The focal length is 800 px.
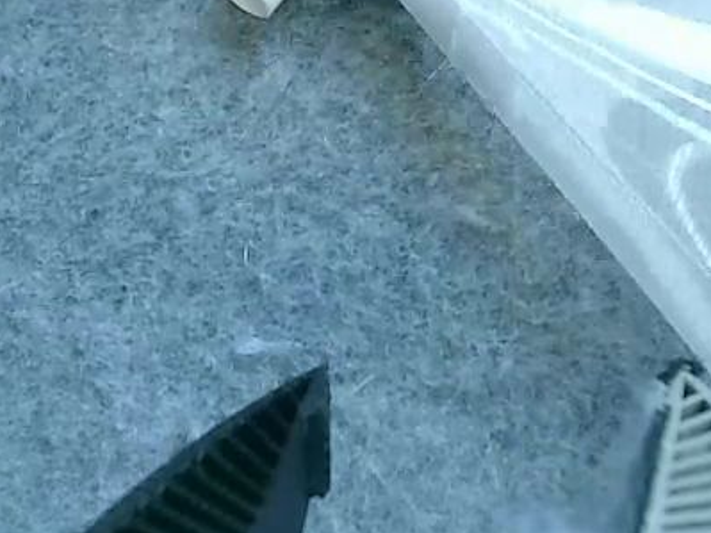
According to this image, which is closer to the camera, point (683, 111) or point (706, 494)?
point (706, 494)

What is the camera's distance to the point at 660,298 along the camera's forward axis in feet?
0.63

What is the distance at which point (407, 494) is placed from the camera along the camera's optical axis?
174 millimetres

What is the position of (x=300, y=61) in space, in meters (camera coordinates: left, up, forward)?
(0.014, 0.052, 0.204)

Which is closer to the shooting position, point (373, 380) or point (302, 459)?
point (302, 459)

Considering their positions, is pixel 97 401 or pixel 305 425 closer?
pixel 305 425

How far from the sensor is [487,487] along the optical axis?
17.4cm

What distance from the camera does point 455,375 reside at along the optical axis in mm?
181

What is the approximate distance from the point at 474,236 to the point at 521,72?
46mm

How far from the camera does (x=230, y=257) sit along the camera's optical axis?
0.625 feet

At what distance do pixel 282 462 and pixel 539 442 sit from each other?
0.272ft

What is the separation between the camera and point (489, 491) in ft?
0.57

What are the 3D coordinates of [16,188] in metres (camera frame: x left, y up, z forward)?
(0.083, 0.019, 0.197)

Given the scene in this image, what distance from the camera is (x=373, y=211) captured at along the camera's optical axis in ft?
0.63

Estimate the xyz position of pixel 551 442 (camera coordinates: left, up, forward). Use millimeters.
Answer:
(-43, -38, 177)

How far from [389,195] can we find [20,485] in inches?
4.17

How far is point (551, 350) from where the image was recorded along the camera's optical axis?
182 mm

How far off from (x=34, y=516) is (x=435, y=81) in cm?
13.7

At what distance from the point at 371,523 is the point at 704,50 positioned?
14.2cm

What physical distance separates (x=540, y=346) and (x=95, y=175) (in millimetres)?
114

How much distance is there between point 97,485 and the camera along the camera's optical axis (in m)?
0.18
